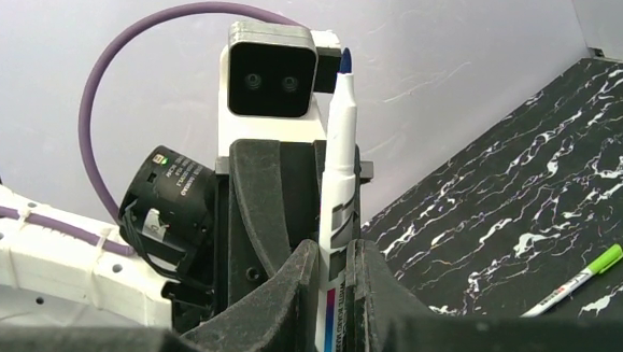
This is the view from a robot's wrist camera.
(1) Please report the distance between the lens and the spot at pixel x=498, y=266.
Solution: 54.0 centimetres
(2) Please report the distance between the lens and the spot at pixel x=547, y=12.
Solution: 76.5 centimetres
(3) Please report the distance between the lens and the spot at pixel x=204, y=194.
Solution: 28.9 centimetres
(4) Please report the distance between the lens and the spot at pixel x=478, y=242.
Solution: 58.8 centimetres
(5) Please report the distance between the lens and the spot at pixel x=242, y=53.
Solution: 22.6 centimetres
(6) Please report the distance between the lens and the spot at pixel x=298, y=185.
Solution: 22.2 centimetres
